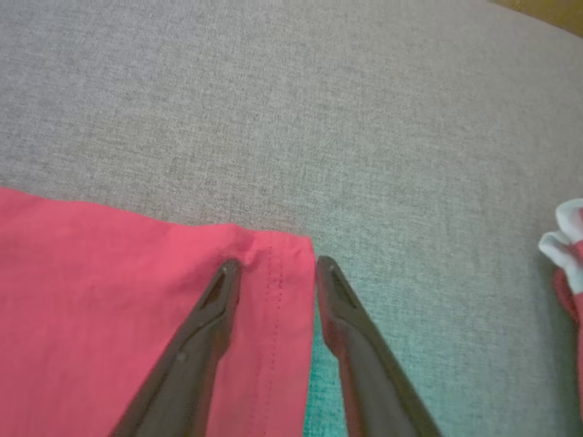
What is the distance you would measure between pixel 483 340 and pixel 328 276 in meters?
0.074

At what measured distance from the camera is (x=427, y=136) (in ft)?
0.479

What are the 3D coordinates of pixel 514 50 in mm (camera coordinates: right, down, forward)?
(133, -100, 188)

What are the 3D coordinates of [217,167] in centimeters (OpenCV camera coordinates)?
(-2.9, -2.0, 11.9)

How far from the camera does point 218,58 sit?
0.138 m

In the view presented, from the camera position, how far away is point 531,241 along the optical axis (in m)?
0.138

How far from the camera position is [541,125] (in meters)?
0.166

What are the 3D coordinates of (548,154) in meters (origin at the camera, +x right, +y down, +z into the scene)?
(0.131, -0.033, 0.159)

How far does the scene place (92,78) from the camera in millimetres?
122

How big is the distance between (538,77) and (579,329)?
0.142m

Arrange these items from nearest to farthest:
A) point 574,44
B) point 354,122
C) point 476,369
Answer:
1. point 476,369
2. point 354,122
3. point 574,44

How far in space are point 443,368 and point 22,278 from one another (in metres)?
0.155

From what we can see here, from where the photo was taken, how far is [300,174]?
12.5 cm

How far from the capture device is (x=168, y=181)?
11.3 centimetres

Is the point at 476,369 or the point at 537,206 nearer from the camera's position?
the point at 476,369

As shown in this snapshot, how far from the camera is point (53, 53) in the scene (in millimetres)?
123

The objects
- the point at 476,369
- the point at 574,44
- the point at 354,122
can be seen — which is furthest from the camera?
the point at 574,44

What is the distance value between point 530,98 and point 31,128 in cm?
24.1

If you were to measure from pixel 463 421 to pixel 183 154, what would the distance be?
0.485 ft

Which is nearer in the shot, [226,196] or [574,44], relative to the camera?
[226,196]

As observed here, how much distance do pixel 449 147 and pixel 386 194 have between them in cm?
4.3

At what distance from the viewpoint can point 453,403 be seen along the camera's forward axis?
10.9cm

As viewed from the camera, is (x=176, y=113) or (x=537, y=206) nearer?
(x=176, y=113)
